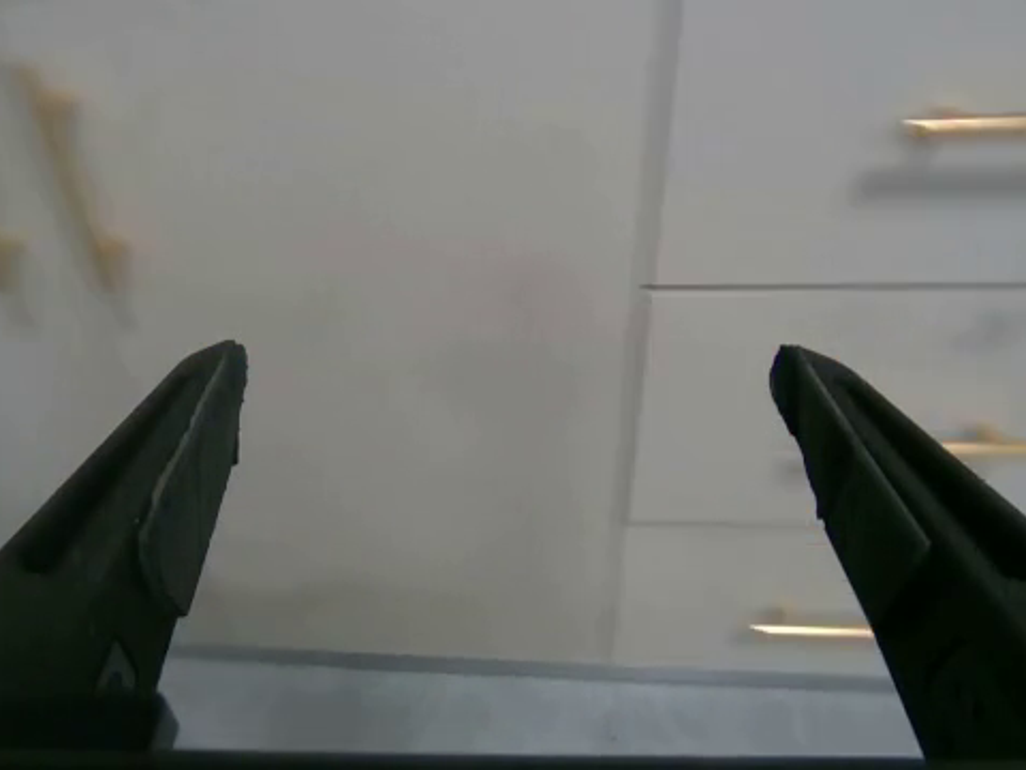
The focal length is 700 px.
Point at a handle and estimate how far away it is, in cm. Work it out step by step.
Pixel: (52, 105)
Opposite edges: (44, 79), (118, 285)
Size in the image = √((118 − 44)² + (285 − 79)²) = 219 px
Actual size ≈ 13.4 cm
Depth = focal length × actual size / size in the image = 700 × 13.4 / 219 = 42.8 cm
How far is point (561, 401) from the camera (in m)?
0.510
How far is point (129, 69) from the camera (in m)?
0.393
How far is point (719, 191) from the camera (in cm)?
40.6
